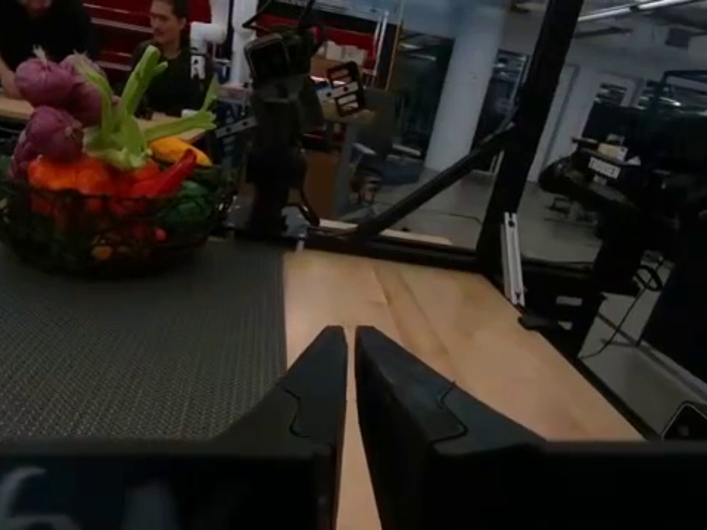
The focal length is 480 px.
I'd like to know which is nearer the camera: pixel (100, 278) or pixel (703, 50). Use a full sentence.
From the camera's viewpoint, the closer of pixel (100, 278) and pixel (703, 50) is pixel (100, 278).
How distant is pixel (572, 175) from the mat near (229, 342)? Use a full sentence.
The distance of the mat near (229, 342) from pixel (572, 175) is about 70 centimeters.
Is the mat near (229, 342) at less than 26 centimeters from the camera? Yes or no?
no
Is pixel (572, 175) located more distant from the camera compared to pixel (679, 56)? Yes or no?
no
